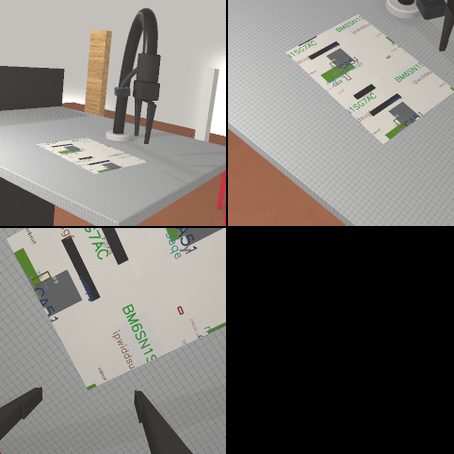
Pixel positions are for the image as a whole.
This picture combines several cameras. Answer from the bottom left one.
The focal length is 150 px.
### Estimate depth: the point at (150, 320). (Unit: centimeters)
18.7 centimeters

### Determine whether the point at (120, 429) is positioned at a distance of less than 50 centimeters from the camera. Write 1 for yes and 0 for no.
1

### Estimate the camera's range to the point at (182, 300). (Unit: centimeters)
18.3 centimeters

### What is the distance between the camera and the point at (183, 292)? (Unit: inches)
7.2 inches

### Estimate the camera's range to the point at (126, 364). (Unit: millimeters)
194 millimeters

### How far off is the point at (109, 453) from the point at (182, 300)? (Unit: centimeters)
23.3 centimeters

